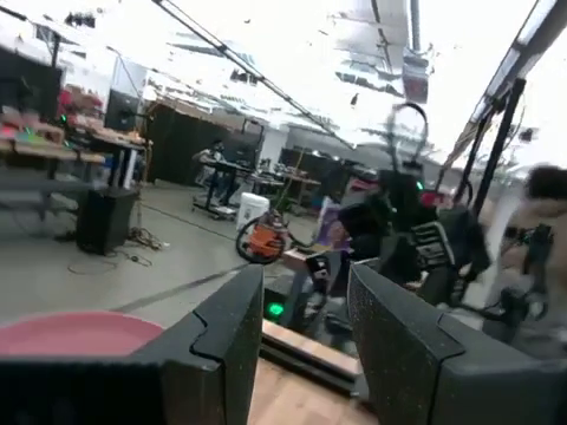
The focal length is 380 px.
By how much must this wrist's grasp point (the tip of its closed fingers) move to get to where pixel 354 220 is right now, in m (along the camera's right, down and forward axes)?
(0.084, -0.010, 0.389)

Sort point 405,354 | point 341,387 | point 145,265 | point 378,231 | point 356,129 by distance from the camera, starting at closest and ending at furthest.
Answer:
1. point 405,354
2. point 378,231
3. point 341,387
4. point 145,265
5. point 356,129

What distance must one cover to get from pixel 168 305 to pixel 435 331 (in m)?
3.08

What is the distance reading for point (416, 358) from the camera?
0.07m

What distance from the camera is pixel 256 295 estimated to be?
0.08m

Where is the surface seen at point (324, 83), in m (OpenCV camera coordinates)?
(0.615, -1.960, 5.817)

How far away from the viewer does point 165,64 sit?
607.2 cm

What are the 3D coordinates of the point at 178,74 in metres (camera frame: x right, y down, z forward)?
(-1.673, -2.200, 6.083)

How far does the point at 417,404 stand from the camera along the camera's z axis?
6.7 centimetres

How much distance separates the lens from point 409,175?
52.2cm

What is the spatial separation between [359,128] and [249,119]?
5.654 ft

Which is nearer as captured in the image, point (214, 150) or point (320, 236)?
point (320, 236)

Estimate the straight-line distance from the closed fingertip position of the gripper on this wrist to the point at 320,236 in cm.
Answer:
215.2

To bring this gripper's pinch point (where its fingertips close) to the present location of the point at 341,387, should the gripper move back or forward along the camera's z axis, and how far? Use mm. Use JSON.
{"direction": "forward", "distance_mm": 638}

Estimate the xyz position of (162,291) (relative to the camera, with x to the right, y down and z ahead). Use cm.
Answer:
(-100.2, 65.0, 313.7)

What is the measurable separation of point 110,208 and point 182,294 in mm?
1110

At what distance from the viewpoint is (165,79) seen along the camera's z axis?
610.7 centimetres

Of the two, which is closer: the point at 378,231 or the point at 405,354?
the point at 405,354

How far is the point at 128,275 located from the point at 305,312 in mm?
1813

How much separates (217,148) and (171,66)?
1478 millimetres

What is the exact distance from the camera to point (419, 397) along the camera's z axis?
0.216ft

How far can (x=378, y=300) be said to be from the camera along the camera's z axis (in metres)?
0.08

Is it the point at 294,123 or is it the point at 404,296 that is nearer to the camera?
the point at 404,296

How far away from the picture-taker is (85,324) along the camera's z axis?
371mm

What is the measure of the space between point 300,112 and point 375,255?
5.66 meters

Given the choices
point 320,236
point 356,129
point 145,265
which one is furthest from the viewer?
point 356,129

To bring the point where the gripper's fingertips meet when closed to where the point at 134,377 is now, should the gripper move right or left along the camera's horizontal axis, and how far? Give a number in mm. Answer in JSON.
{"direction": "left", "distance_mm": 21}
